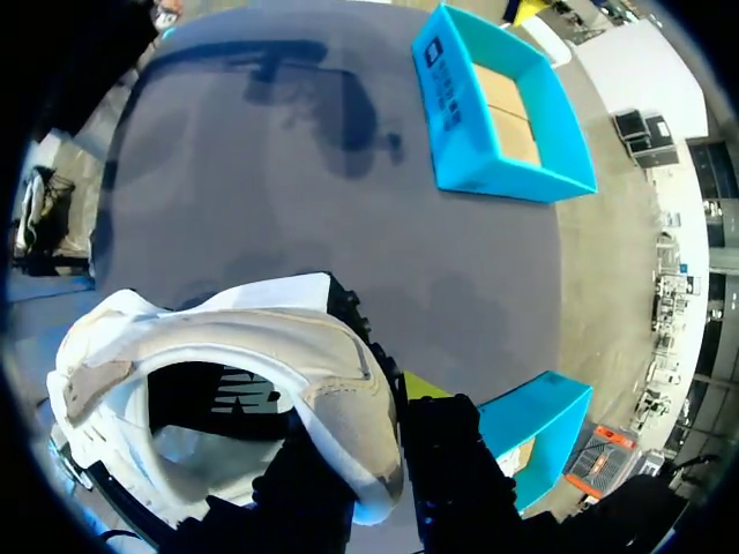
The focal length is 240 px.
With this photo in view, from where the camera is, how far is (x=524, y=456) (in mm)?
493

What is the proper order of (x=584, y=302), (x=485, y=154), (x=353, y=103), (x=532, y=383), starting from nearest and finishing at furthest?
(x=485, y=154) < (x=353, y=103) < (x=532, y=383) < (x=584, y=302)

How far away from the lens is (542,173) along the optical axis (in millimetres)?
256

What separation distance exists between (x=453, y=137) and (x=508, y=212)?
19.3 cm

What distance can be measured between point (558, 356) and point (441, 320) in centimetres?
39.5

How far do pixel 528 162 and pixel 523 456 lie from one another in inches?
30.65

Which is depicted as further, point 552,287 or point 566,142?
point 552,287

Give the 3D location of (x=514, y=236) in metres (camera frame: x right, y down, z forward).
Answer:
(0.247, -0.092, 0.415)

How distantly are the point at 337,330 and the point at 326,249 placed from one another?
242mm

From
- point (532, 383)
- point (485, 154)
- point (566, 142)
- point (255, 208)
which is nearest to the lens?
point (485, 154)

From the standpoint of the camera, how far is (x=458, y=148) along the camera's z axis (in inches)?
11.35

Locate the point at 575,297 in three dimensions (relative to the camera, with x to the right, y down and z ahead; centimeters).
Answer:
(167.8, 11.8, 167.1)

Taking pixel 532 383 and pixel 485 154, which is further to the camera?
pixel 532 383

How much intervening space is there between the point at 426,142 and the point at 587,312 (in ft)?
7.967

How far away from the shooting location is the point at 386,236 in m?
0.342

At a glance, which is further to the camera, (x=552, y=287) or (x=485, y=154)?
(x=552, y=287)

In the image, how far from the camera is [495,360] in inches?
16.55

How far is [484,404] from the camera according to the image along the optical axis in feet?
1.379

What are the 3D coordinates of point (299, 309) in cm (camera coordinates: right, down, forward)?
(-3.9, 1.2, 10.6)

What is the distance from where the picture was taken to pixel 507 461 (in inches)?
14.29

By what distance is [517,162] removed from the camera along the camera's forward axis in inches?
9.33

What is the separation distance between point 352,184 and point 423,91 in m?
0.236

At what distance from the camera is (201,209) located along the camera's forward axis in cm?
26.0
